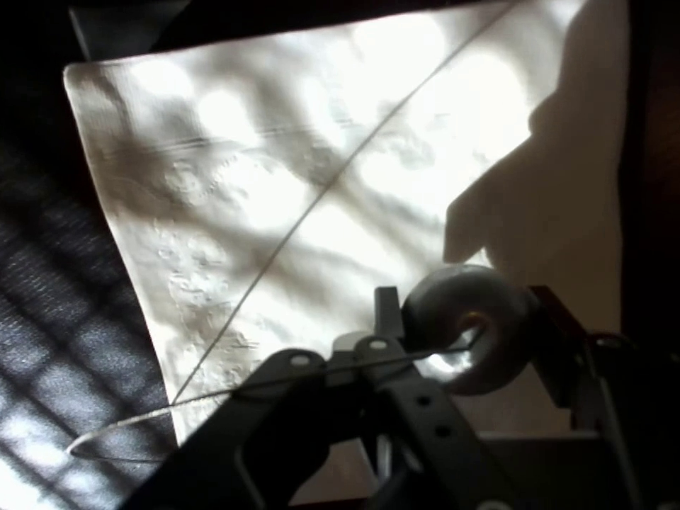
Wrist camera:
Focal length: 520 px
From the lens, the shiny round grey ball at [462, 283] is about 14 cm away.
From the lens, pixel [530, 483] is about 8 cm away.
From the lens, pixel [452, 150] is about 17 cm away.
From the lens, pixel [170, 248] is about 18 cm away.
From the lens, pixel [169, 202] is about 17 cm away.
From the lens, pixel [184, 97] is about 16 cm away.
